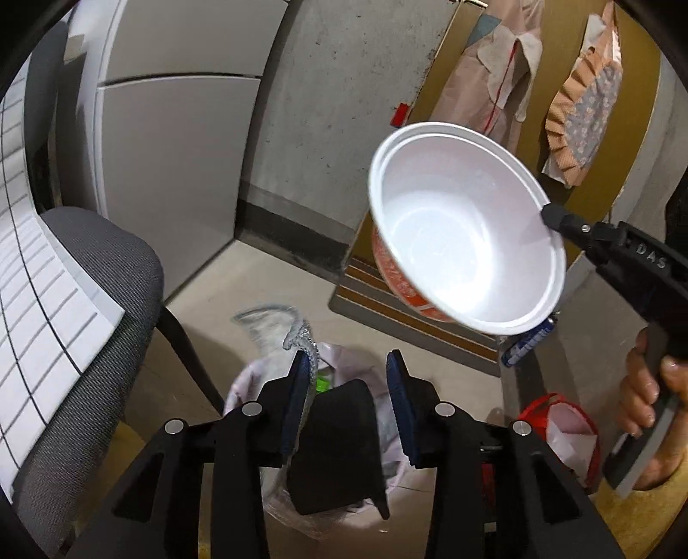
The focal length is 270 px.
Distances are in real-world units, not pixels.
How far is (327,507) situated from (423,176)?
1.090 feet

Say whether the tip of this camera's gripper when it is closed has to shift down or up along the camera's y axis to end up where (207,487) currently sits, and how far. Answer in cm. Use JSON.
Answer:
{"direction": "down", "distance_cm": 36.0}

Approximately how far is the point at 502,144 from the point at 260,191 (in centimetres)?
79.6

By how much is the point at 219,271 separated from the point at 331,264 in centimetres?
41.2

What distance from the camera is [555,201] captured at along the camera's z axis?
600 millimetres

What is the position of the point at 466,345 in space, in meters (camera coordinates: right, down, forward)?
(0.457, 0.198, 0.926)

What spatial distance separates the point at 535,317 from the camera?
124 millimetres

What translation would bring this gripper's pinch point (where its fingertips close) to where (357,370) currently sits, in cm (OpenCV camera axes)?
(1.7, 8.5, 27.3)

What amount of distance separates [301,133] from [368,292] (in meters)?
0.596

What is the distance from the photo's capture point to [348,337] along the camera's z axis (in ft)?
2.619

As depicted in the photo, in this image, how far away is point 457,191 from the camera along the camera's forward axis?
0.179 metres

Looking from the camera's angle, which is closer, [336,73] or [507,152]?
[507,152]

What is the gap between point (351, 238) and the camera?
2.983 ft

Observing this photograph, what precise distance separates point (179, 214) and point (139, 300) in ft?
1.717

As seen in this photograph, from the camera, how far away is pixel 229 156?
0.632 meters

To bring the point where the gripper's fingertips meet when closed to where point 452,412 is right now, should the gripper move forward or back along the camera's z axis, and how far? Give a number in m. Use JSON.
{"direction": "back", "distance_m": 0.058}

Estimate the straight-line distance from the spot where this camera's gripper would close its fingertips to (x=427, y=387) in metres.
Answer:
0.049

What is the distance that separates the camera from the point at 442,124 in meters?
0.145

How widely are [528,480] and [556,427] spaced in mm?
614

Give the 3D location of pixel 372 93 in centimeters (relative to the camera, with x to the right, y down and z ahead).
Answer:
(7.2, -56.4, 59.5)

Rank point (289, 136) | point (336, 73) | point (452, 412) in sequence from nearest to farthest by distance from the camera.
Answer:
point (452, 412), point (336, 73), point (289, 136)

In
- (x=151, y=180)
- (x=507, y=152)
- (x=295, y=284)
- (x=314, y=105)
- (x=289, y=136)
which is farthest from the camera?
(x=295, y=284)

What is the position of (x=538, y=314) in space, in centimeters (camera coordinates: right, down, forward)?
(11.4, 1.2, 12.7)

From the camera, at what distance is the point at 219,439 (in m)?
0.061

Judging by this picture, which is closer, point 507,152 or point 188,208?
point 507,152

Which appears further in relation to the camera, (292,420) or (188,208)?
(188,208)

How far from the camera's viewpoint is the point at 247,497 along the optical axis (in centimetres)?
4.4
